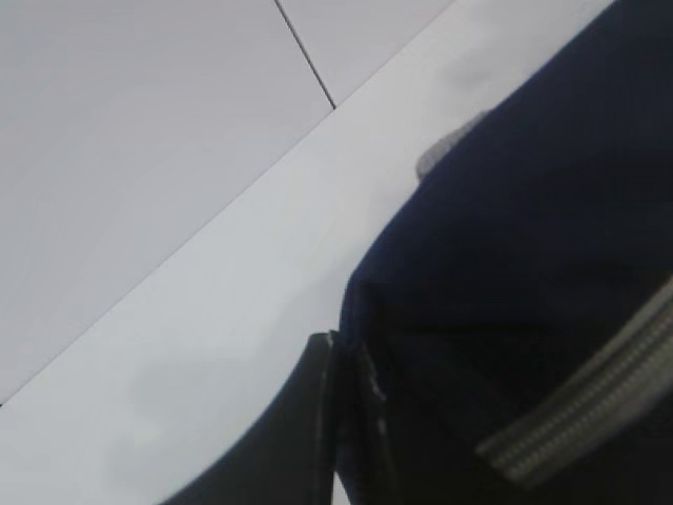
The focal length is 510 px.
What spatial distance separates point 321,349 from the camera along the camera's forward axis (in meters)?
0.107

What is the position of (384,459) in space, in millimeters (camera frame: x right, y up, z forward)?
(6, -30, 71)

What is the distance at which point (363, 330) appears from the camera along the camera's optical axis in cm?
11.2

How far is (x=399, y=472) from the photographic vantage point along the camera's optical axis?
67mm

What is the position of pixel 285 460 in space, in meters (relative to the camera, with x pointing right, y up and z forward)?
(-0.007, -0.030, 0.071)

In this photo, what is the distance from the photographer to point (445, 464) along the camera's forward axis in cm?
6.9

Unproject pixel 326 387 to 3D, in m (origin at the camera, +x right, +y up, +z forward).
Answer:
(-0.002, -0.026, 0.091)

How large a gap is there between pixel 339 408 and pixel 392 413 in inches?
0.48

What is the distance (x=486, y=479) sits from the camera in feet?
0.215

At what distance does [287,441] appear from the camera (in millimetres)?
75

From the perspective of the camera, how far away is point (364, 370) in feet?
0.317

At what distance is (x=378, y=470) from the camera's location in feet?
0.226

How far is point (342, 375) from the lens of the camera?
0.097 m
